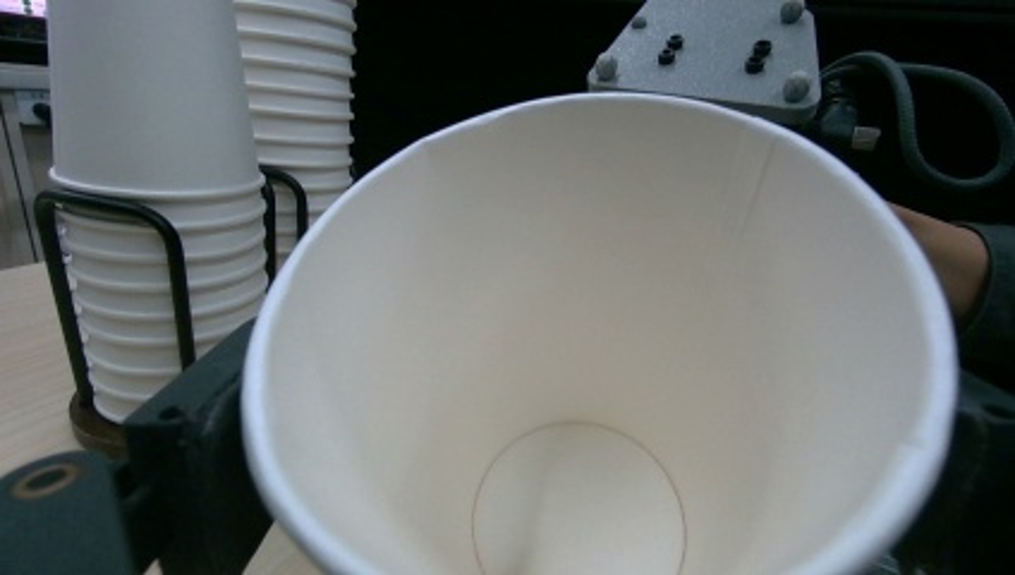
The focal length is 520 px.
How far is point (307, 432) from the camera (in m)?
0.075
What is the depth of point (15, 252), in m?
1.351
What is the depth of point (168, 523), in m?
0.067
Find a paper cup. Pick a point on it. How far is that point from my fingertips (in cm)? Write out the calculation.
Where the fingertips would meet: pixel (551, 322), depth ≈ 11.4 cm
Paper cup: pixel (604, 327), depth ≈ 13.1 cm
Ahead = object depth - fingertip depth = 13.1 - 11.4 = 1.7 cm
Right of the fingertips ≈ 1.5 cm
Down from the fingertips ≈ 0.2 cm
Total distance = √(ahead² + right² + down²) = √(1.7² + 1.5² + 0.2²) = 2.3 cm
